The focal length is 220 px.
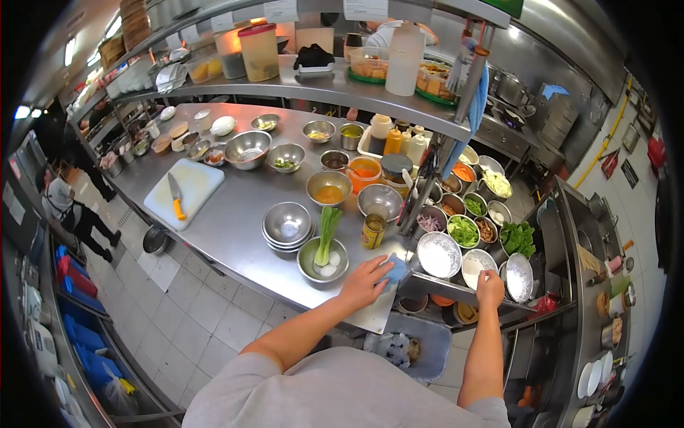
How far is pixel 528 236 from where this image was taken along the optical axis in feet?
1.979

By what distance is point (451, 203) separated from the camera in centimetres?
84.0

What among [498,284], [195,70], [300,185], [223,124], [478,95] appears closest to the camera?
[478,95]

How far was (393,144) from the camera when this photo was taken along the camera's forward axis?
2.886ft

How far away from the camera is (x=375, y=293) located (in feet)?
1.649

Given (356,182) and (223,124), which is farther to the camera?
(223,124)

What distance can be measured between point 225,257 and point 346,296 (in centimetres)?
49.9

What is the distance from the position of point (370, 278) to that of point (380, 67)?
0.513 metres

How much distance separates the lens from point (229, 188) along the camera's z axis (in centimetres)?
90.7

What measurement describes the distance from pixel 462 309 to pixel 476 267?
223 mm

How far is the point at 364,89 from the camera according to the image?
19.28 inches

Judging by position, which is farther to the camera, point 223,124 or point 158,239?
point 158,239

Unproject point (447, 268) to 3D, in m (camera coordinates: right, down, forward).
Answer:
(0.365, 0.171, 0.654)

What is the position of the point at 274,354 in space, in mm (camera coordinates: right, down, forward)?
(-118, 257, 340)

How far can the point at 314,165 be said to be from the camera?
1015 millimetres

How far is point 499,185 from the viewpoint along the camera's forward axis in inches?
31.50

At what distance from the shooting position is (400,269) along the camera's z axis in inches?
20.29

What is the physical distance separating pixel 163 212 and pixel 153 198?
0.171m

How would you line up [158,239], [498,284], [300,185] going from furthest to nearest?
[158,239], [300,185], [498,284]

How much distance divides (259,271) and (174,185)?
2.158 ft

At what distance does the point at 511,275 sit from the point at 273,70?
1.032 meters

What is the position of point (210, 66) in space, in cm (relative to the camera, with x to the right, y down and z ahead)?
(-45.4, -53.9, 54.8)
